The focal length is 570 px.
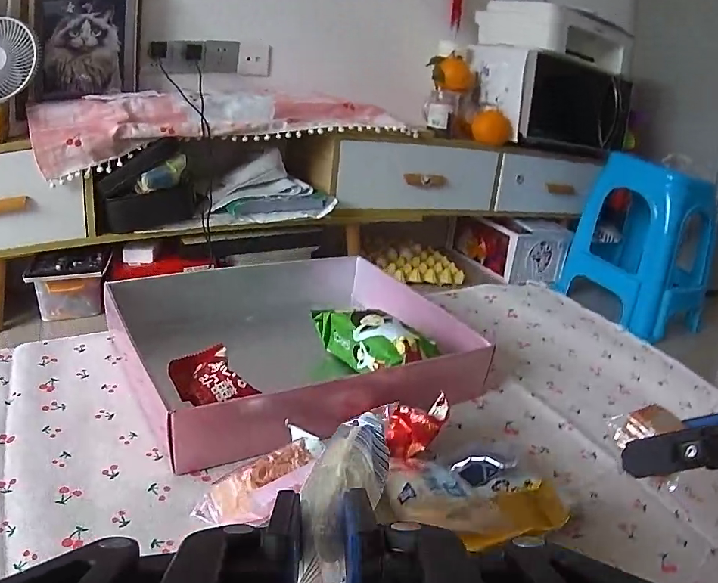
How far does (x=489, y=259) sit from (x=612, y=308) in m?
0.398

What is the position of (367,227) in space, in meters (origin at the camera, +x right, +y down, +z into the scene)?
(0.025, -0.183, 1.615)

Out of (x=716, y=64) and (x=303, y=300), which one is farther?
(x=716, y=64)

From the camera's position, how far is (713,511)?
0.323 m

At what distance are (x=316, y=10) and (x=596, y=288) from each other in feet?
3.683

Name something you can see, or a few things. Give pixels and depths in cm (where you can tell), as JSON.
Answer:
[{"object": "wafer packet", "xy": [643, 423], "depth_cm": 24.2}, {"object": "clear-wrapped biscuit packet", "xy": [344, 463]}, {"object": "blue stool", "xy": [639, 236]}]

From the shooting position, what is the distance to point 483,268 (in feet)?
5.480

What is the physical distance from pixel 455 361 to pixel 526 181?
125.0cm

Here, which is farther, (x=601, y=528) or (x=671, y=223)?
(x=671, y=223)

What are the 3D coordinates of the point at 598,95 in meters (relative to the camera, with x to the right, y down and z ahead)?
(0.701, -0.593, 1.487)

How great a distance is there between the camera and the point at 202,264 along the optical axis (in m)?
1.193

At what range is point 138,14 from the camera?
1.130 meters

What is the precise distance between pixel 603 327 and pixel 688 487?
0.247 meters

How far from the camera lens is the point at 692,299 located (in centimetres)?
142.7

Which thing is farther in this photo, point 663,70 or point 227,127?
point 663,70

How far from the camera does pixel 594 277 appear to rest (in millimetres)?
1472

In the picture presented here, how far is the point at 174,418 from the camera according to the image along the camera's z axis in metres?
0.285

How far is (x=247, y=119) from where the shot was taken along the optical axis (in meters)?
1.136
